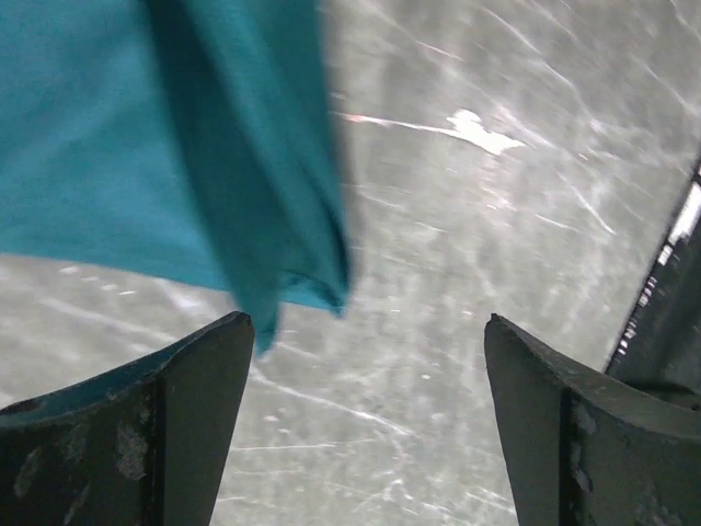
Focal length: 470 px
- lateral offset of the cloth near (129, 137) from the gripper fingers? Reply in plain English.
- It's 11.5 cm left.
